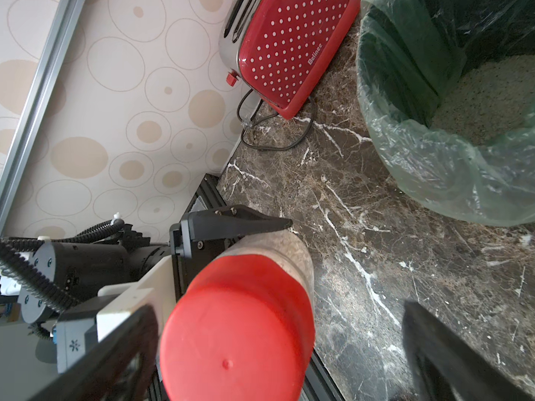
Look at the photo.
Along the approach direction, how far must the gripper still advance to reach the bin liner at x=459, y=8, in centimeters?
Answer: 25.0 cm
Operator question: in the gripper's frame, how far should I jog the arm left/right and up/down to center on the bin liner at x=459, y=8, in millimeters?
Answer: right: 188 mm, up: 115 mm
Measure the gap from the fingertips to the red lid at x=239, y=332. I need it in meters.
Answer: 0.023 m
